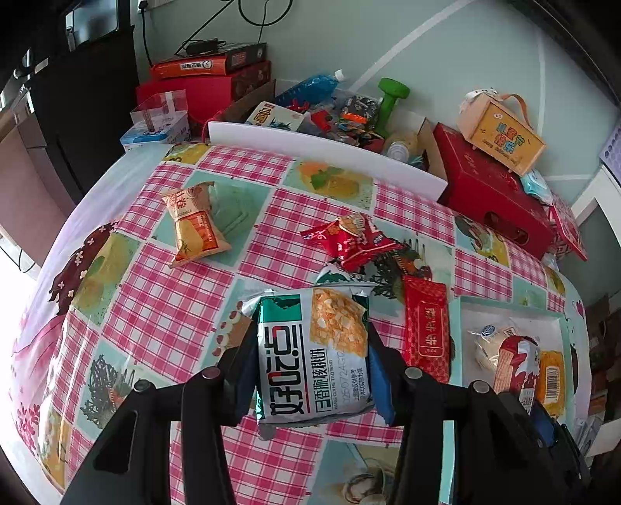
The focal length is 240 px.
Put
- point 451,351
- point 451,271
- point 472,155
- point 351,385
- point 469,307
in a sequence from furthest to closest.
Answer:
point 472,155
point 451,271
point 469,307
point 451,351
point 351,385

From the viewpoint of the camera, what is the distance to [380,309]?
237 millimetres

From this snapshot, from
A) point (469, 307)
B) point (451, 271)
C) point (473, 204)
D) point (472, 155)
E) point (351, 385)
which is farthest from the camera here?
point (472, 155)

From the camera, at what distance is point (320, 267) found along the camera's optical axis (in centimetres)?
25.1

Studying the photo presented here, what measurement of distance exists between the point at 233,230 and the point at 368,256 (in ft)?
0.490

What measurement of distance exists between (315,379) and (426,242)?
0.821ft

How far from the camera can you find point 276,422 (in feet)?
0.285

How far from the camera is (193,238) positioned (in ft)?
0.700

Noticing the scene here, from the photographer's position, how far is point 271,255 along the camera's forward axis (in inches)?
9.85

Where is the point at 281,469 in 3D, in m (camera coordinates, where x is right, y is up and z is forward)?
(-0.024, -0.172, 0.148)

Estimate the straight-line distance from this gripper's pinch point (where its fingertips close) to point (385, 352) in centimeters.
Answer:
5.0

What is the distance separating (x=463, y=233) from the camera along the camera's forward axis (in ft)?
0.963

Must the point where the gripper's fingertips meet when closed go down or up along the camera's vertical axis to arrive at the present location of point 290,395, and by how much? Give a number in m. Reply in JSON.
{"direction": "down", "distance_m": 0.020}

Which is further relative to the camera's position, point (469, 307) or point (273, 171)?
point (273, 171)

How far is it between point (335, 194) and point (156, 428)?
29.3 cm

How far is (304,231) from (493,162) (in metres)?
0.526

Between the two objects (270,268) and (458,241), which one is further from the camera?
(458,241)

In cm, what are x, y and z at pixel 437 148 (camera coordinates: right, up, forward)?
(25.3, 23.5, 38.0)

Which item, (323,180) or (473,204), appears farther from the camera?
(473,204)

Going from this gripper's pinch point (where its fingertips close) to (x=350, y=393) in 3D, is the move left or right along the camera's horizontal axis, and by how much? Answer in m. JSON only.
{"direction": "right", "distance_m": 0.018}

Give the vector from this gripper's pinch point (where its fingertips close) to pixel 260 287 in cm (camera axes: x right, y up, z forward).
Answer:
(-4.8, 1.5, 10.0)

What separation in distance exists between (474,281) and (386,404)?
278 millimetres

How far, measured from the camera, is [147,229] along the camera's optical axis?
24.1 centimetres

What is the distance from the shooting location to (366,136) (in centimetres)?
43.7

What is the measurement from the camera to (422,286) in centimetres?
24.9

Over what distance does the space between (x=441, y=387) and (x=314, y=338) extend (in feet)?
0.190

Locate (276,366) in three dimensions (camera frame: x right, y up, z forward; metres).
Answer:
(-0.014, -0.043, 0.096)
